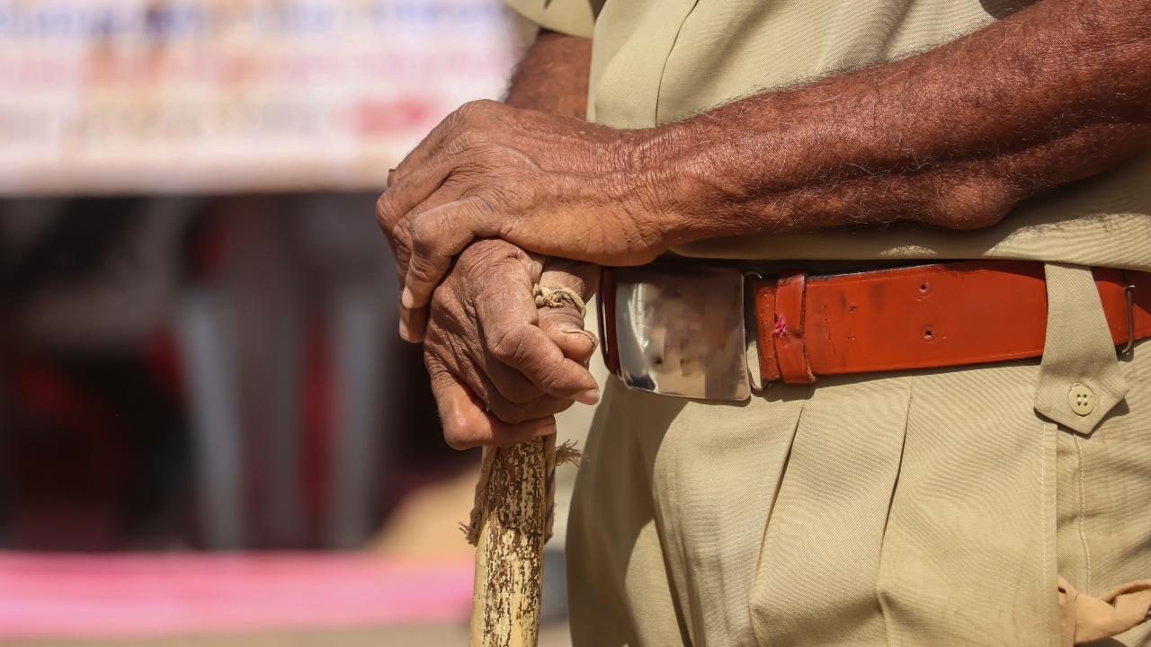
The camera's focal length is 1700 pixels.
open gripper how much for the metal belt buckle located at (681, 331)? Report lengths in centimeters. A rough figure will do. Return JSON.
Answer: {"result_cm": 7}
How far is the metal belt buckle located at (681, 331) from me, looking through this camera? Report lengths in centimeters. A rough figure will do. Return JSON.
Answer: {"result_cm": 74}
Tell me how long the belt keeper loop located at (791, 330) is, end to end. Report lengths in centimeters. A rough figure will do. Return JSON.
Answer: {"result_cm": 5}
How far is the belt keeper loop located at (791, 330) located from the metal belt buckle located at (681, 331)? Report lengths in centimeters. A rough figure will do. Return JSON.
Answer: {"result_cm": 5}
